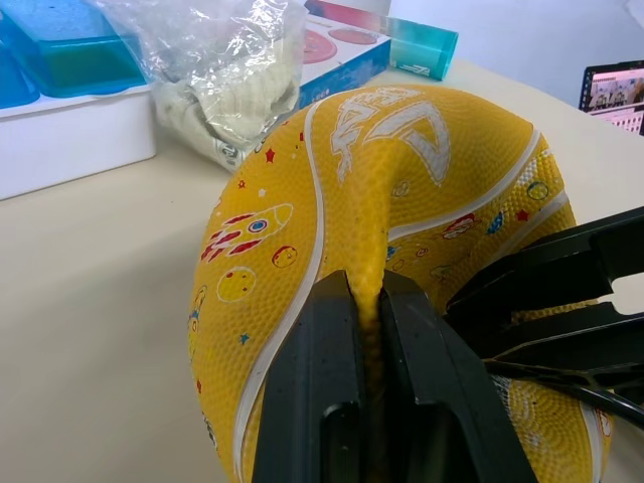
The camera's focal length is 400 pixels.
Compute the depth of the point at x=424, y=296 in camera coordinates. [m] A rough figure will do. 0.08 meters, roughly.
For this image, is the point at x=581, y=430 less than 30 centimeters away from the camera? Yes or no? yes
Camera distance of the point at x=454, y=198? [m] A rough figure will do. 0.13 meters, roughly.
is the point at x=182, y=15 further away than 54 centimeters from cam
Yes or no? no
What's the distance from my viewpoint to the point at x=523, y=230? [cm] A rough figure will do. 14 centimeters, roughly.
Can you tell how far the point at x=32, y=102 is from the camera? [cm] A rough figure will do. It's 25 centimeters away.
